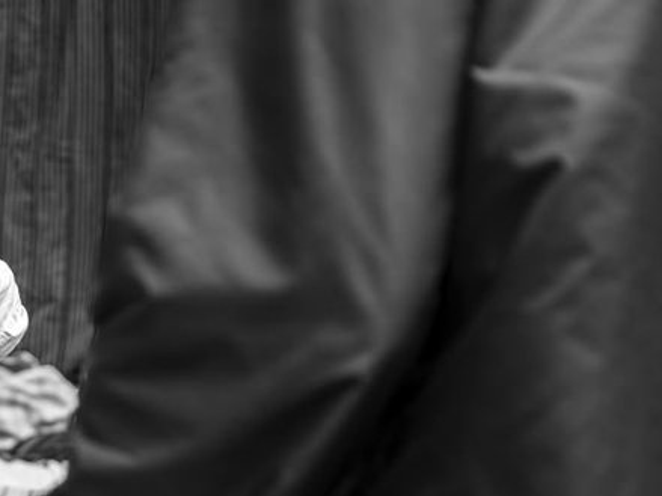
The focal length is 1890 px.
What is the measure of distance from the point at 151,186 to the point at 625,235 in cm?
27

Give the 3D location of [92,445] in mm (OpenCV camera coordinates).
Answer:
(-140, 117, 1107)

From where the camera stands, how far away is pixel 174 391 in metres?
1.08

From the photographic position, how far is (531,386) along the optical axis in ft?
3.56

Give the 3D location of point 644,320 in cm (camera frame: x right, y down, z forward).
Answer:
(18, 4, 113)

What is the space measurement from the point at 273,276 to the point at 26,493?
2804mm

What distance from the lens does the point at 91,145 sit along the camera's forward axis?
14.6ft

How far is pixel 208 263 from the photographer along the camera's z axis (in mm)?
1081

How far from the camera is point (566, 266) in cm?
109

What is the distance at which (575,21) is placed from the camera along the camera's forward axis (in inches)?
43.1

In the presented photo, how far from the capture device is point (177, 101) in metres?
1.14

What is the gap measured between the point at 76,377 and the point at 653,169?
3.42 metres

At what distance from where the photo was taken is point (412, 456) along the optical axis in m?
1.12

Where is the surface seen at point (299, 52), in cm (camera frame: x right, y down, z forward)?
(-2, -11, 110)

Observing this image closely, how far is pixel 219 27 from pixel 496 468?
1.02 feet

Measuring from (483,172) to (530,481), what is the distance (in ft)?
0.58

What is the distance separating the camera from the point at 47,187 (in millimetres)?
4454
